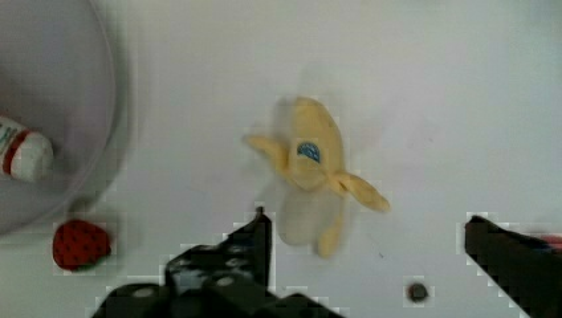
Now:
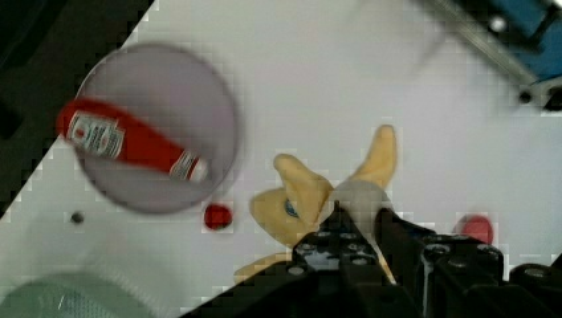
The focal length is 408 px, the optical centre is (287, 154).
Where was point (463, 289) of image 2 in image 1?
on the gripper
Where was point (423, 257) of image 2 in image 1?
on the gripper
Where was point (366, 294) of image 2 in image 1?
on the gripper
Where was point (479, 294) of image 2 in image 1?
on the gripper
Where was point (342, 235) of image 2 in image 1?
on the gripper
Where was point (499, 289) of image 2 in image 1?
on the gripper
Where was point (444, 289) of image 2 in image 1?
on the gripper
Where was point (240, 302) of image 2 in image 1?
on the gripper
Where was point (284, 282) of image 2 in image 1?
on the gripper
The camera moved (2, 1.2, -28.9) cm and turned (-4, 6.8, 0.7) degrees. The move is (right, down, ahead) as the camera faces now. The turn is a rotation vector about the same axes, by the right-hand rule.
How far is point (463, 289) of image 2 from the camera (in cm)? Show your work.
Match in image 1: it moves with the camera, so can't triangulate
Estimated depth ~ 10.4 cm
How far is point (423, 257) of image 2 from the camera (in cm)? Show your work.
Match in image 1: it moves with the camera, so can't triangulate
Estimated depth ~ 12.9 cm
